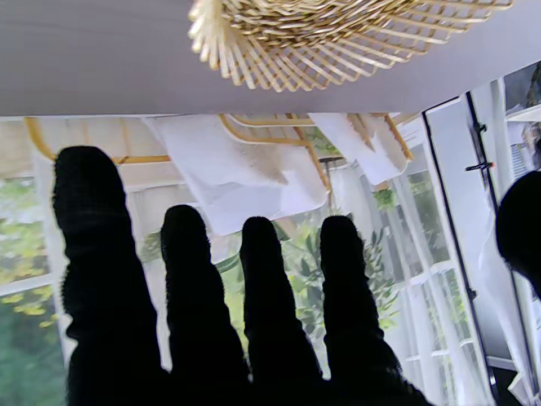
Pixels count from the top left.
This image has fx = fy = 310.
Please compare the surface at (130, 95) and the surface at (97, 195) and say which is nearer to the camera.
Answer:
The surface at (97, 195) is closer.
Please compare the surface at (246, 182) and the surface at (61, 249) and say which is nearer to the camera.
Answer:
The surface at (61, 249) is closer.
Please compare the surface at (434, 319) and the surface at (340, 112) and say which is nearer to the camera.
Answer:
The surface at (340, 112) is closer.
Quick one: depth of the surface at (162, 217)?
Answer:
Estimated at 48.0cm.
Work out how far the surface at (246, 182) is from the surface at (434, 319).
Answer:
I get 91.7cm.
